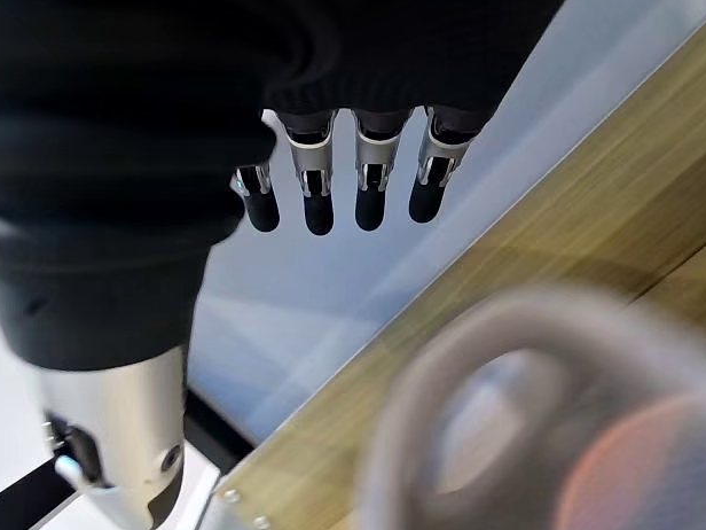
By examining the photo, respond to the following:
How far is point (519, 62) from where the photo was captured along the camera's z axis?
0.075 metres

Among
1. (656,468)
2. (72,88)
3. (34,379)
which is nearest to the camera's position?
(72,88)

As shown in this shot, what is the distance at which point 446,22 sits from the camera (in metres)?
0.061

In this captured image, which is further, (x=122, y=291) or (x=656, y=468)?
(x=656, y=468)

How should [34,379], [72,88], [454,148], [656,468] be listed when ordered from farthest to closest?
[656,468], [454,148], [34,379], [72,88]

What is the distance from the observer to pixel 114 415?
7.0 centimetres

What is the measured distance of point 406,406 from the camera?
23.7 centimetres

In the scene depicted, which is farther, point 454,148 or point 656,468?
point 656,468

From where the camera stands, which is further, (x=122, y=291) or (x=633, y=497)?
(x=633, y=497)

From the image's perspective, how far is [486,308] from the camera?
0.742ft

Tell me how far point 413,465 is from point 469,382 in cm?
6.5

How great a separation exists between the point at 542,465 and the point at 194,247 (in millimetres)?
239

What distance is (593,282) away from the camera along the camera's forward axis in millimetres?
218

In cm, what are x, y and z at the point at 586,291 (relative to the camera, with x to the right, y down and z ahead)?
(13.5, 1.6, 21.7)

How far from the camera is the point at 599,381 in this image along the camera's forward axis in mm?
203

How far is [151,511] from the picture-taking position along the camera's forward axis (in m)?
0.089

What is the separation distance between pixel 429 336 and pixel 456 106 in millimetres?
185

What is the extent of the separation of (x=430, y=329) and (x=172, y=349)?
199mm

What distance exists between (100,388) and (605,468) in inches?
9.40

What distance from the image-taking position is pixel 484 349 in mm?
226

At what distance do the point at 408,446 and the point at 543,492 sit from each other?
0.078 m

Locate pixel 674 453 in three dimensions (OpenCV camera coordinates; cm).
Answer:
(15.8, 9.3, 17.9)

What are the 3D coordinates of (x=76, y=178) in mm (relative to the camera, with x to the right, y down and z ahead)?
(-37, -12, 47)
